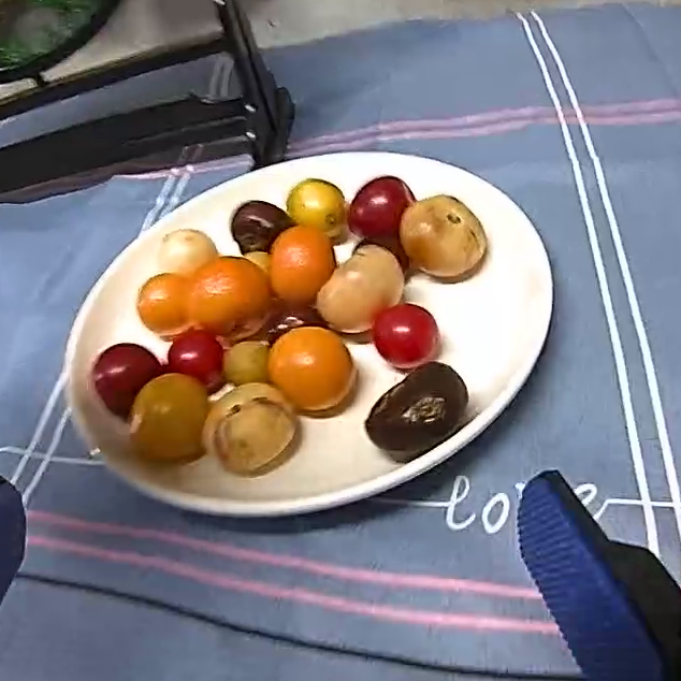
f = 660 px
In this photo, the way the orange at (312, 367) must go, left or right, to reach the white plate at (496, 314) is right.
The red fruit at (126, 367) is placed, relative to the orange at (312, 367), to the left in this shot.
